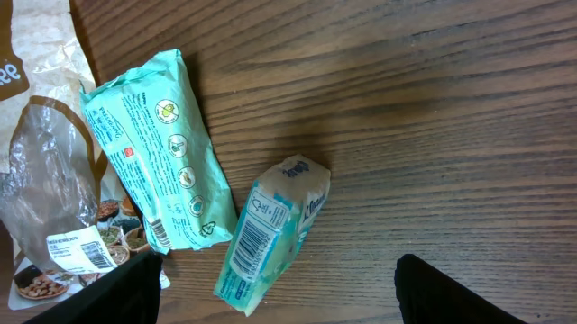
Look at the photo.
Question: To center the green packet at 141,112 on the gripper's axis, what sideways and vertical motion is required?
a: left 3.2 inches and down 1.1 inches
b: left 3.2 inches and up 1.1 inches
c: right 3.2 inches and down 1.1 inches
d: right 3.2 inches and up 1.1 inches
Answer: b: left 3.2 inches and up 1.1 inches

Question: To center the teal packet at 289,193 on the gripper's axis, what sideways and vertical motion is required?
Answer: Right 0.1 inches and up 0.3 inches

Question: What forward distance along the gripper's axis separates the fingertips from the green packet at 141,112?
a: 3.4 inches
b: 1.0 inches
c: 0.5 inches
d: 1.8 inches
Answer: a: 3.4 inches

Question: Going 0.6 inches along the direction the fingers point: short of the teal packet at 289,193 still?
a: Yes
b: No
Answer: a: Yes

